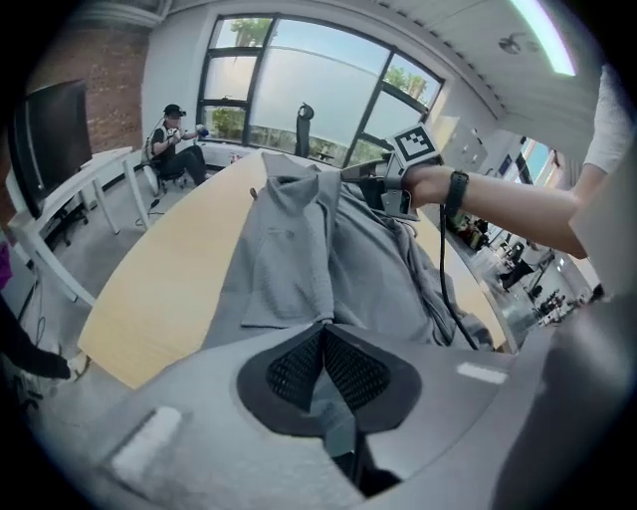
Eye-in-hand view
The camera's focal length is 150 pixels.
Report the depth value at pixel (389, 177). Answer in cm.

Its depth is about 22.3 cm.

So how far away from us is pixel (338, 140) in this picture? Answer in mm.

The camera is 1987 mm from pixel (338, 140).

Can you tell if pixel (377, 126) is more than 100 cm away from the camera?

yes

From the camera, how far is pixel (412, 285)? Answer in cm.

29.5 cm, roughly.

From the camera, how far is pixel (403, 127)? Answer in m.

Close to 1.766 m.

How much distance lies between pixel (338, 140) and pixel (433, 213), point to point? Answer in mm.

I get 1873 mm.

